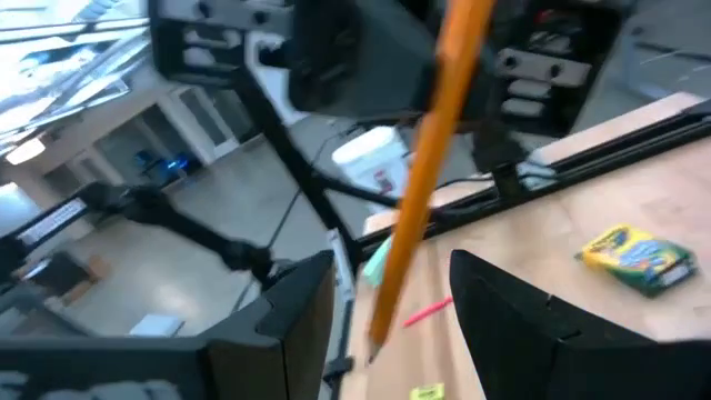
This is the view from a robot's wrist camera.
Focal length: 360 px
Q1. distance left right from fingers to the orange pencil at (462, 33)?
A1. Something like 1.0 cm right.

